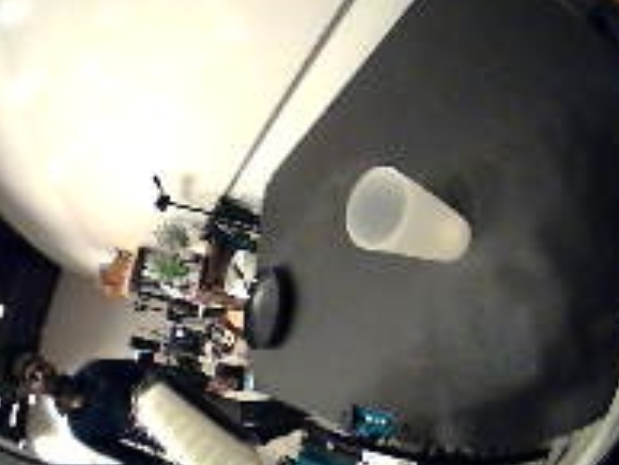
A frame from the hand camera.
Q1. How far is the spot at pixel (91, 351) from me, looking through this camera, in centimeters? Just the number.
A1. 351.0

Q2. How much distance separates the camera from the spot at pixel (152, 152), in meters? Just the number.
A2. 0.981

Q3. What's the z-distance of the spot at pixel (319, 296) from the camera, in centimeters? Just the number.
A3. 62.0

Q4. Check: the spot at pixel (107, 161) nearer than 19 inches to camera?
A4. no

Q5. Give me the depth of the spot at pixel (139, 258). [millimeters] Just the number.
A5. 1985

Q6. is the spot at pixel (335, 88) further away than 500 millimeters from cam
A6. yes

